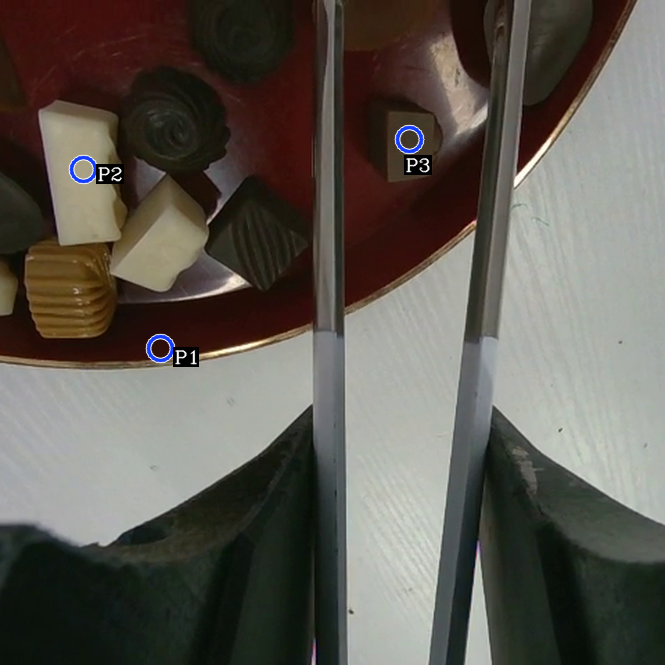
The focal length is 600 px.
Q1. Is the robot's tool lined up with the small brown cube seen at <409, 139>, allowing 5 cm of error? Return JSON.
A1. {"value": true}

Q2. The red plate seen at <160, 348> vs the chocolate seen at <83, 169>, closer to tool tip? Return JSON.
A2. {"value": "red plate"}

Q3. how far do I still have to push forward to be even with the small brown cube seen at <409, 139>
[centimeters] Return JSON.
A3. {"value_cm": 6.8}

